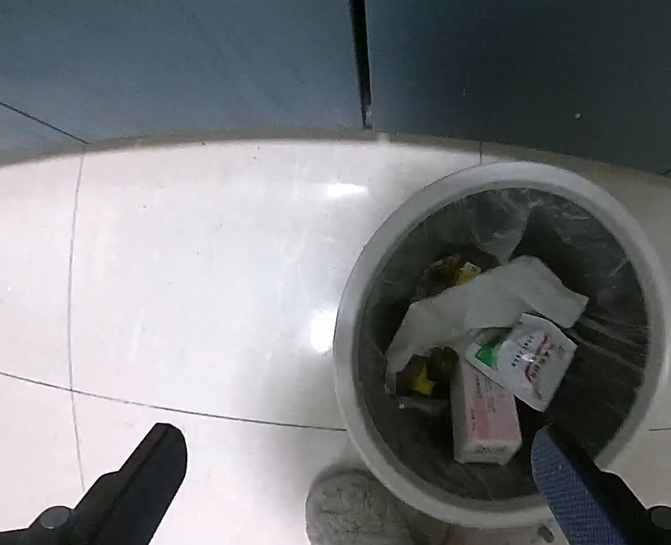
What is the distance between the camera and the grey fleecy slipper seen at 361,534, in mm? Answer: 491
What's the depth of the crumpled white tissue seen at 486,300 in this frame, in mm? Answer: 400
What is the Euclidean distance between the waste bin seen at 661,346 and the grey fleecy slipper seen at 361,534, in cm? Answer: 43.8
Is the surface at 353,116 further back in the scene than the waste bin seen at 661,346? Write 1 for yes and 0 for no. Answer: 1
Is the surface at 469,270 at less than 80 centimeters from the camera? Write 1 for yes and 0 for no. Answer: 1
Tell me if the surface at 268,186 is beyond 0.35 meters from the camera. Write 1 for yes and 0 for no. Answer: 1
